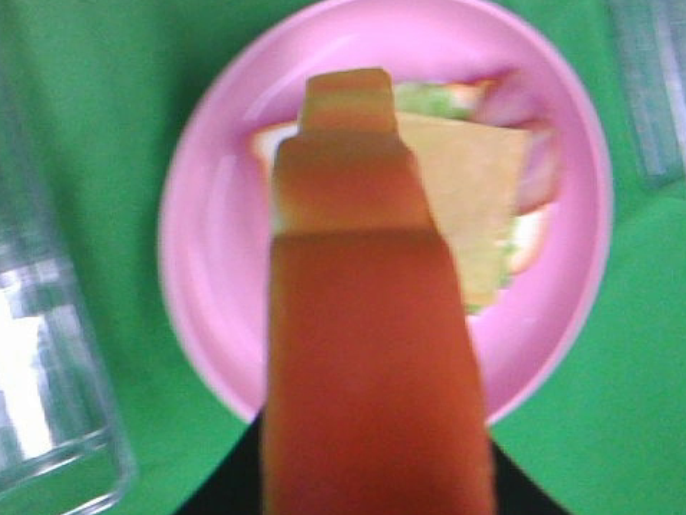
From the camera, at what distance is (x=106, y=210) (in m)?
0.30

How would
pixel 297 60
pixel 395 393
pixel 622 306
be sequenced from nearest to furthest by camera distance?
pixel 395 393 < pixel 297 60 < pixel 622 306

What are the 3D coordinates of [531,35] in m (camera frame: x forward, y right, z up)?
(0.317, 0.085, 0.100)

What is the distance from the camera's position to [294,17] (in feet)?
0.94

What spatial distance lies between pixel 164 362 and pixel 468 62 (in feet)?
0.64

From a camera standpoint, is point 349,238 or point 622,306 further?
point 622,306

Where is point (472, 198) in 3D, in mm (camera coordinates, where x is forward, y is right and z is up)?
(316, 58, 26)

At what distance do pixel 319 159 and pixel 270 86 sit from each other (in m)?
0.23

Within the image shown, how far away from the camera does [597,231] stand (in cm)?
34.3

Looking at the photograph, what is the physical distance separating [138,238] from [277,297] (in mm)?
254

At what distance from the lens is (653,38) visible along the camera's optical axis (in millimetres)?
375

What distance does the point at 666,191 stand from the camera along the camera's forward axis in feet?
1.26

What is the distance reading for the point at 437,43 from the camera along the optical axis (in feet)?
1.08

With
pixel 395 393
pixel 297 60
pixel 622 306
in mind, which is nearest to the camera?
pixel 395 393

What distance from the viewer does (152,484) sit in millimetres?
317

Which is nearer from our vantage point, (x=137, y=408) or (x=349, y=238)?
(x=349, y=238)

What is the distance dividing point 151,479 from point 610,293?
252mm

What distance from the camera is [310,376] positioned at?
0.207 feet

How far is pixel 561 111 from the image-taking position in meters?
0.34

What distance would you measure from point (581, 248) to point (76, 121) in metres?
0.24

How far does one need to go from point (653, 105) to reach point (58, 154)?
298 millimetres

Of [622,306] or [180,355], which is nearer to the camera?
[180,355]

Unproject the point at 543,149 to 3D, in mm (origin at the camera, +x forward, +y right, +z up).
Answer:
(330, 94, 50)
